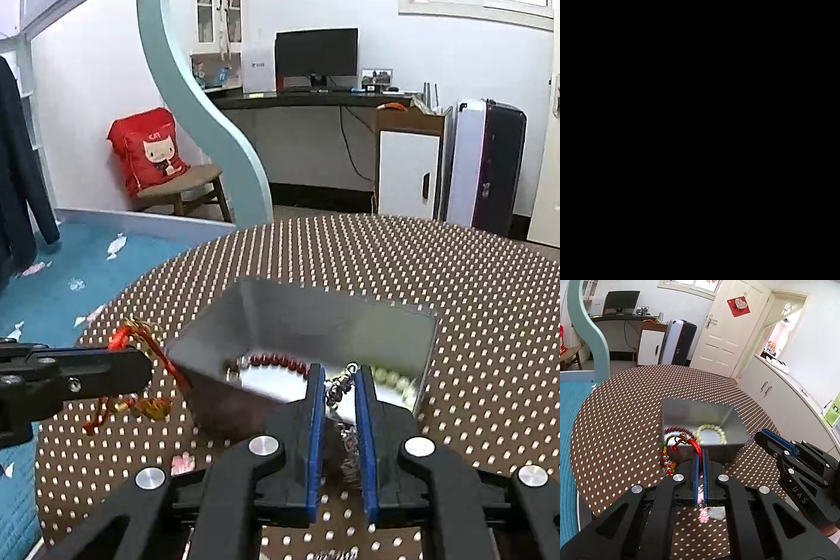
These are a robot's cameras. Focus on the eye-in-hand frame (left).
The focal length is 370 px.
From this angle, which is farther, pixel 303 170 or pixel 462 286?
pixel 303 170

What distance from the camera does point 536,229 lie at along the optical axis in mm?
1751

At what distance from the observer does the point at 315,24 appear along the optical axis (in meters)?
1.82

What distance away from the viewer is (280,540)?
163 millimetres

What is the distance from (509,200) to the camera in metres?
1.46

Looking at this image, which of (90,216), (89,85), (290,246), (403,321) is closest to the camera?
(403,321)

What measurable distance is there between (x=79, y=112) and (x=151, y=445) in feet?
5.71

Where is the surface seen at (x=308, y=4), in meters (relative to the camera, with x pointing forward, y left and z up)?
(1.769, -0.096, 1.671)

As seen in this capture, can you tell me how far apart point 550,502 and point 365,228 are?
44.8 centimetres

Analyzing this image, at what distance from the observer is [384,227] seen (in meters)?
0.47

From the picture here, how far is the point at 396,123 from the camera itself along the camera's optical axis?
140.3 centimetres

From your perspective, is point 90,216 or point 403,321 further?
point 90,216

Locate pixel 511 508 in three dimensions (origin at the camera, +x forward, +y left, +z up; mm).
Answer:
(53, -45, -47)

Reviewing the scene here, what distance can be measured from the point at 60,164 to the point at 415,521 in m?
1.83

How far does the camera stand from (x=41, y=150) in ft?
4.24

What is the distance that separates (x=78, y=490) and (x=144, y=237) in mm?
1070

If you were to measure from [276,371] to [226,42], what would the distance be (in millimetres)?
2298

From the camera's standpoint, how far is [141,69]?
166.1 cm

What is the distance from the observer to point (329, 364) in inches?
10.76

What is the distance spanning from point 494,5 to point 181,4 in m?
1.73

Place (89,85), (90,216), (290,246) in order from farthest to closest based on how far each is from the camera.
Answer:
(89,85)
(90,216)
(290,246)

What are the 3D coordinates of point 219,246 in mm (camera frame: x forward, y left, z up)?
(467, 78, 43)

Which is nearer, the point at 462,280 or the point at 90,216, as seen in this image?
the point at 462,280
